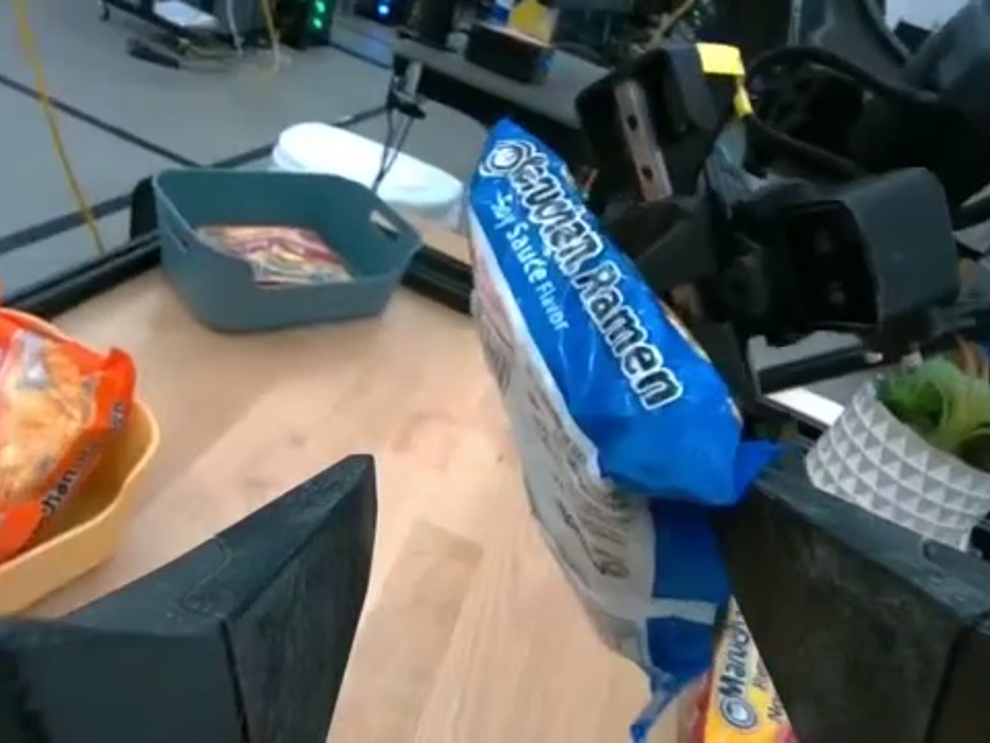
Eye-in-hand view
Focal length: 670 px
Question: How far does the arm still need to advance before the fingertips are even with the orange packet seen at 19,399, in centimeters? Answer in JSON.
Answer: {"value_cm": 18.7}

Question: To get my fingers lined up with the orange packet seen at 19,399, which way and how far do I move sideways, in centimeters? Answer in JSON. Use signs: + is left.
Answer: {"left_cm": 22.7}

